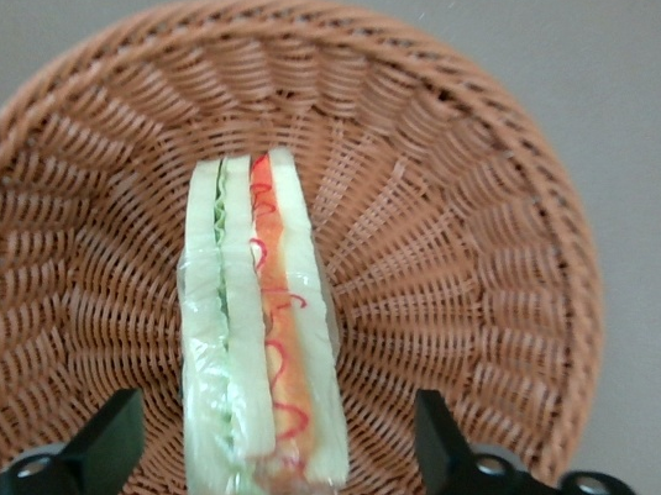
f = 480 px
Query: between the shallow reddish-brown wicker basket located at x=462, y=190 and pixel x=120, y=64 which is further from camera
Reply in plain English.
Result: Checking the shallow reddish-brown wicker basket located at x=462, y=190 against pixel x=120, y=64, the farther from the camera turns out to be the shallow reddish-brown wicker basket located at x=462, y=190.
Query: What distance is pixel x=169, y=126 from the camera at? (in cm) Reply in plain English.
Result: From the lens, pixel x=169, y=126 is about 23.1 cm away.
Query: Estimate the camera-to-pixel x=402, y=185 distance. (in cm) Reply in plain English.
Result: The distance from the camera to pixel x=402, y=185 is 24.2 cm.
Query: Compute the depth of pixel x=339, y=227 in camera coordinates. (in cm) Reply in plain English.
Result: The estimated depth of pixel x=339, y=227 from the camera is 24.4 cm.
